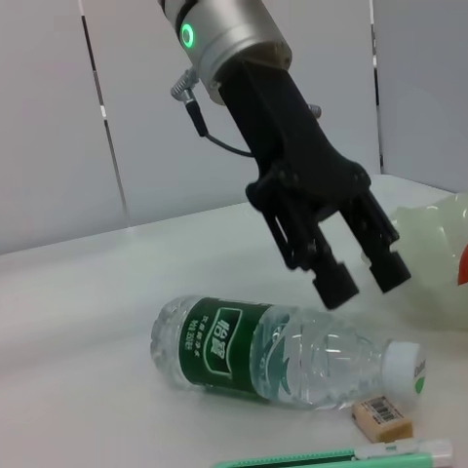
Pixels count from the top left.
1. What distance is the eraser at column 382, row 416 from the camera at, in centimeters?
about 33.4 centimeters
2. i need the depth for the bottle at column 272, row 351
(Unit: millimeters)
about 356 millimeters
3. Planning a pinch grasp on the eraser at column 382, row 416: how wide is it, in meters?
about 0.029 meters
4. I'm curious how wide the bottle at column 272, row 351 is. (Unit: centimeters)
about 6.1 centimeters
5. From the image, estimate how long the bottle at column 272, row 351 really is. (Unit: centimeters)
about 17.7 centimeters
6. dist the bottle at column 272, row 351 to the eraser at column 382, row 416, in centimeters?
about 7.3 centimeters
